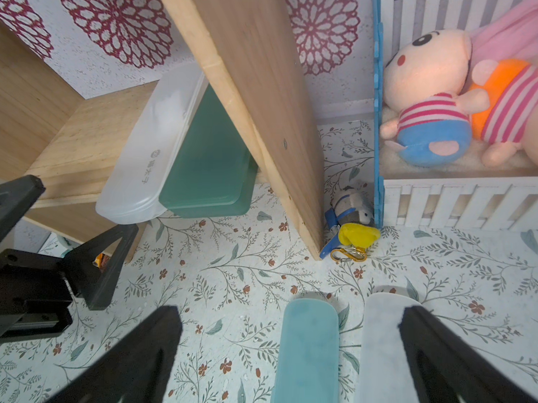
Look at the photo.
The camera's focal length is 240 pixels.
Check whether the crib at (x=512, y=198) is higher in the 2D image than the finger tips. yes
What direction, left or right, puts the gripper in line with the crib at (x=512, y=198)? right
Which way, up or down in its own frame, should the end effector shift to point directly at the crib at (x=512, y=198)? down
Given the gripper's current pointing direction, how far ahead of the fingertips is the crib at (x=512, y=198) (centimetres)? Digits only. 17.2
